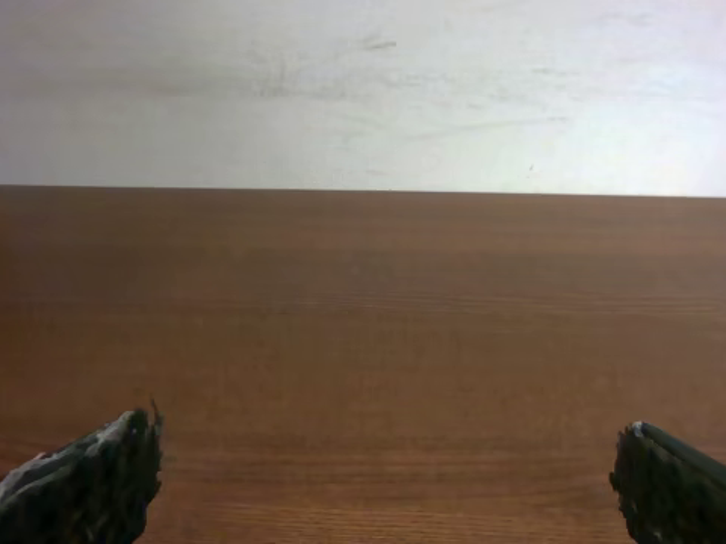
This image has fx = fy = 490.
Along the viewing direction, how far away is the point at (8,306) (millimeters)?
around 435 mm
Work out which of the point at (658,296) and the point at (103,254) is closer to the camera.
the point at (658,296)
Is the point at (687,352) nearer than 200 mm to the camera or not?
no
